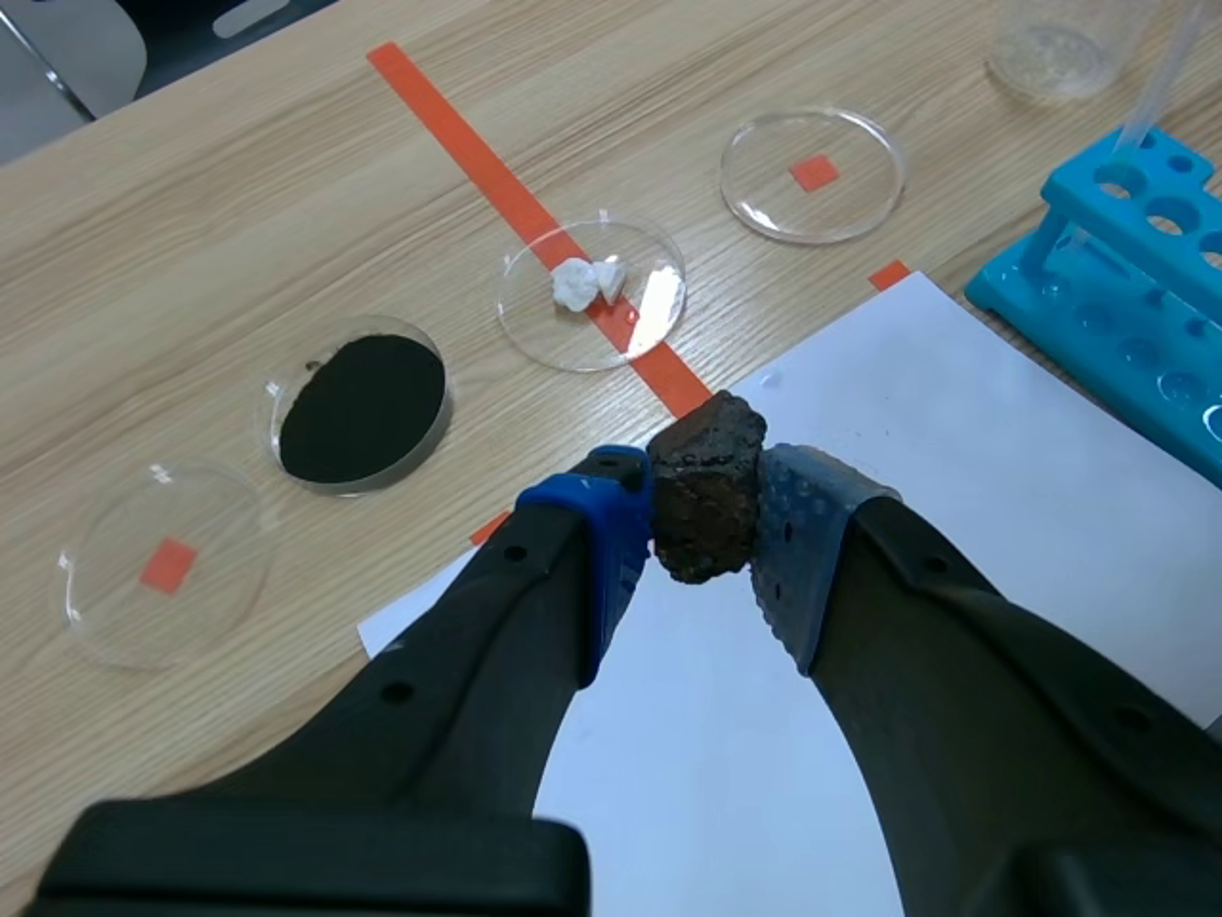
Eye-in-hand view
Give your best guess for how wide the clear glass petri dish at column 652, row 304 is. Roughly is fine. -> 9 centimetres.
